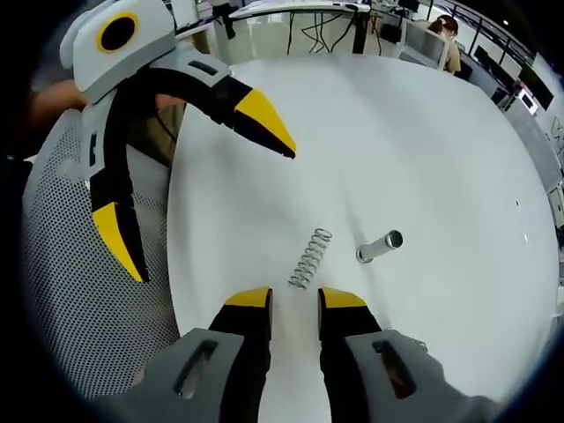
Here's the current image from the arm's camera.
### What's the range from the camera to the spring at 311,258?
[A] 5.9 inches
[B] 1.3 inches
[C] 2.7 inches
[A] 5.9 inches

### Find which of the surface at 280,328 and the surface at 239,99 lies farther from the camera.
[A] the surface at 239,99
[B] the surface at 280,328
[B] the surface at 280,328

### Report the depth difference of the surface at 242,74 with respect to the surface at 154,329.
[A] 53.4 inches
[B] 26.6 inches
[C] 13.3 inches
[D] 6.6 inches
[D] 6.6 inches

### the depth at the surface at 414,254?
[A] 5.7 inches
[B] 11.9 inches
[A] 5.7 inches

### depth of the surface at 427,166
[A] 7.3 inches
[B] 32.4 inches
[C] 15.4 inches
[A] 7.3 inches

